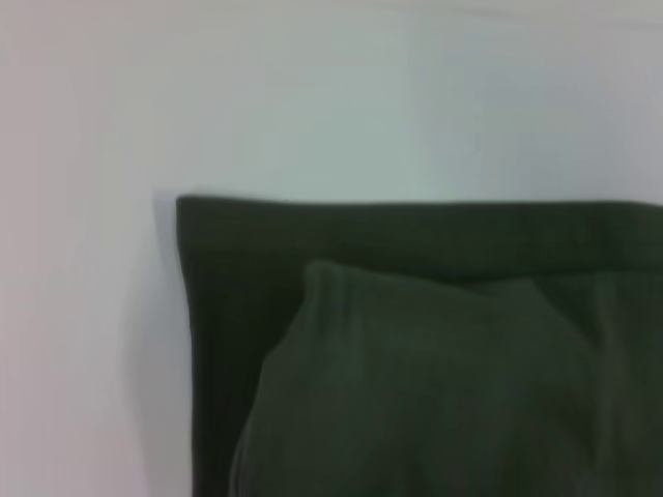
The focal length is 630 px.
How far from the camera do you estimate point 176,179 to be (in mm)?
250

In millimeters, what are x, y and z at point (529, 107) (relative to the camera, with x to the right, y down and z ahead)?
(96, -68, 298)

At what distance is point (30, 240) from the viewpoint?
0.754ft

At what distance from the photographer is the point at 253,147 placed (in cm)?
26.2

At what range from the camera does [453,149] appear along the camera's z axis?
0.280m

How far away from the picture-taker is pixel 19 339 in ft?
0.704

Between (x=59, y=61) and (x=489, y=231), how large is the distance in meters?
0.192

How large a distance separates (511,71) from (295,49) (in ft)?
0.342

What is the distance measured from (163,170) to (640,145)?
21.9 cm

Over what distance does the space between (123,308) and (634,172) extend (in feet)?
0.758

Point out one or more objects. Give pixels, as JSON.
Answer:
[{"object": "shirt", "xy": [435, 393]}]

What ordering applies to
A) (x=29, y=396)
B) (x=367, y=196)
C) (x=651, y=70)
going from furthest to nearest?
(x=651, y=70) → (x=367, y=196) → (x=29, y=396)

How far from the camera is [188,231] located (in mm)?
240

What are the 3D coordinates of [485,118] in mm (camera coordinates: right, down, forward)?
(73, -61, 290)

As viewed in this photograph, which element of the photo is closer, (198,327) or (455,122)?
(198,327)

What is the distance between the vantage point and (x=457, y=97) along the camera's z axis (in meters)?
0.292

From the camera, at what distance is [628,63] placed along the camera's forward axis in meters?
0.321

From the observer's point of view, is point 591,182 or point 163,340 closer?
point 163,340
